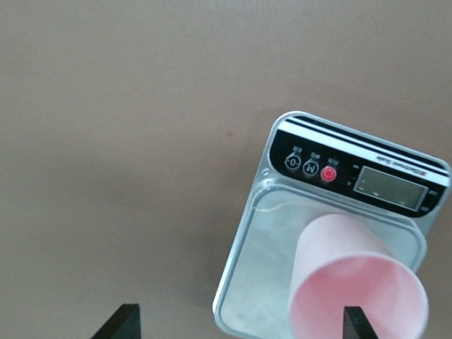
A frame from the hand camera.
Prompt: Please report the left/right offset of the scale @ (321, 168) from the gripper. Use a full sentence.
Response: The lateral offset of the scale @ (321, 168) from the gripper fingertips is 5.3 cm to the right.

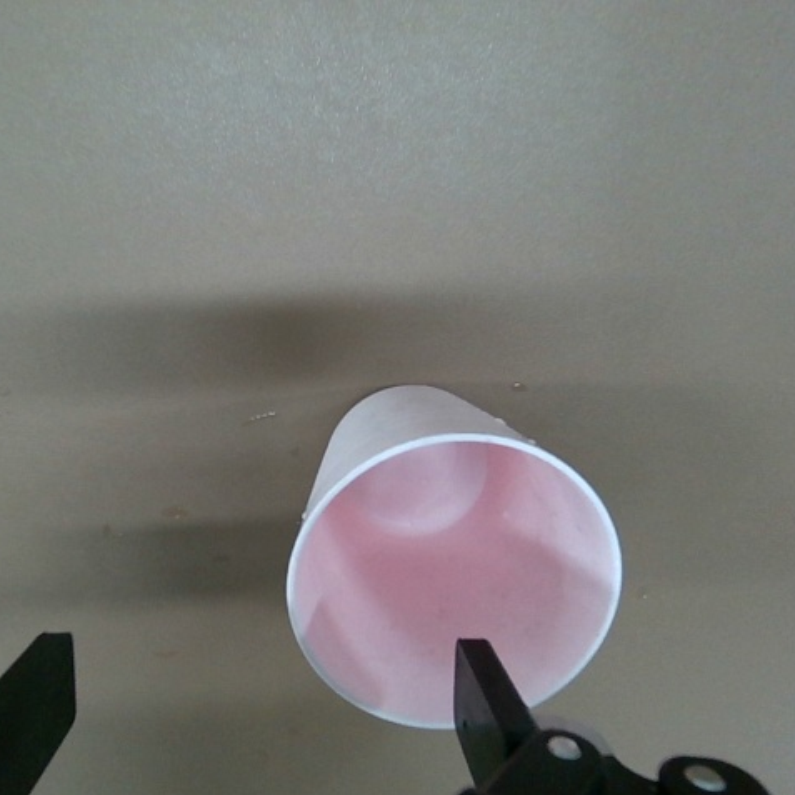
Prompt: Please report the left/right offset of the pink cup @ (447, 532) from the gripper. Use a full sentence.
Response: The lateral offset of the pink cup @ (447, 532) from the gripper fingertips is 6.0 cm to the right.

